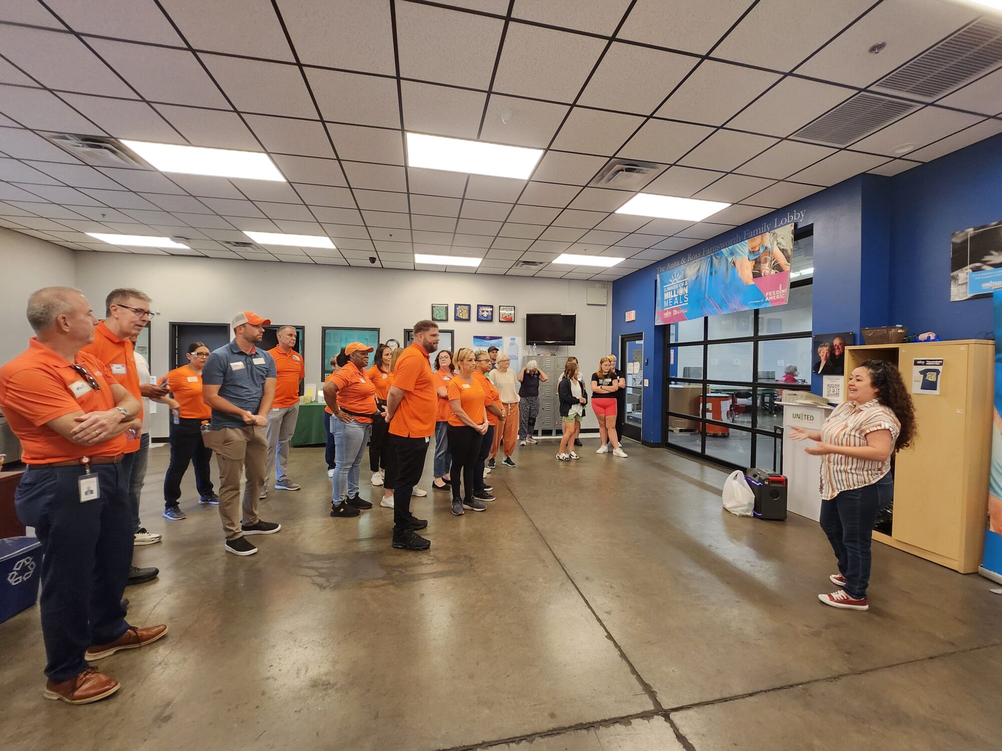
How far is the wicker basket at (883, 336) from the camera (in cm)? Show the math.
Edge pixels: (860, 333), (906, 330)
True size ≈ 38.1 cm
Size in pixels = √((906 − 860)² + (333 − 330)²) = 46 px
Focal length ≈ 400 px
Depth = focal length × true size ÷ size in pixels = 400 × 38.1 ÷ 46 = 331.3 cm
